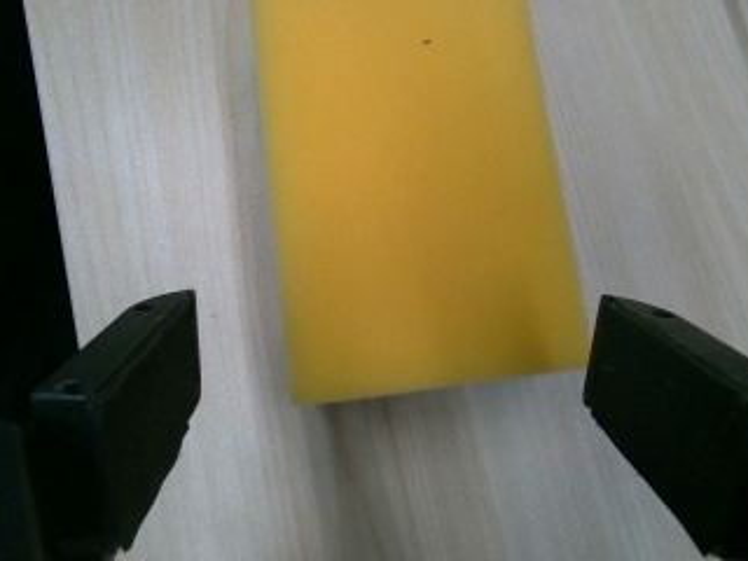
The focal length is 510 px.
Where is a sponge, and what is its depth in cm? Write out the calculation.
Position in the image: (410, 185)
Edge pixels: (275, 203), (554, 172)
Apparent span = √((554 − 275)² + (203 − 172)²) = 281 px
True span ≈ 6.6 cm
Depth = focal length × true span ÷ apparent span = 510 × 6.6 ÷ 281 = 12.0 cm
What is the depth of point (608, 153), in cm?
15.6
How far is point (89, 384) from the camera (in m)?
0.06
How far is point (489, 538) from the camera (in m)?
0.14
